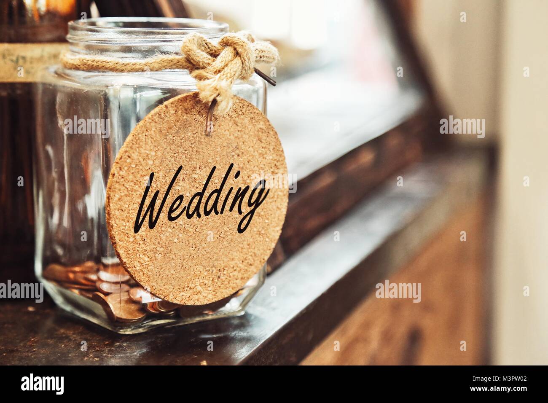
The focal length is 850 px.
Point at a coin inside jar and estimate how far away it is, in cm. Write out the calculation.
Position in the image: (125, 307)
Edges: (107, 296), (142, 318)
Apparent size = √((142 − 107)² + (318 − 296)²) = 41 px
Real size ≈ 1.8 cm
Depth = focal length × real size / apparent size = 850 × 1.8 / 41 = 37.3 cm
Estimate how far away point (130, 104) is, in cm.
36.8
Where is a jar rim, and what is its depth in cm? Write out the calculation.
Position in the image: (141, 29)
Edges: (68, 31), (227, 27)
Apparent size = √((227 − 68)² + (31 − 27)²) = 159 px
Real size ≈ 7.3 cm
Depth = focal length × real size / apparent size = 850 × 7.3 / 159 = 39.0 cm
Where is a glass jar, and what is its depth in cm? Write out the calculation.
Position in the image: (93, 160)
Edges: (100, 324), (117, 17)
Apparent size = √((117 − 100)² + (324 − 17)²) = 307 px
Real size ≈ 13.9 cm
Depth = focal length × real size / apparent size = 850 × 13.9 / 307 = 38.5 cm
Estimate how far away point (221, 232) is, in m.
0.39
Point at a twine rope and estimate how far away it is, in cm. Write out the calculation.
Position in the image: (197, 62)
Edges: (62, 64), (278, 61)
Apparent size = √((278 − 62)² + (64 − 61)²) = 216 px
Real size ≈ 9.4 cm
Depth = focal length × real size / apparent size = 850 × 9.4 / 216 = 37.0 cm
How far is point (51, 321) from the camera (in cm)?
40.7
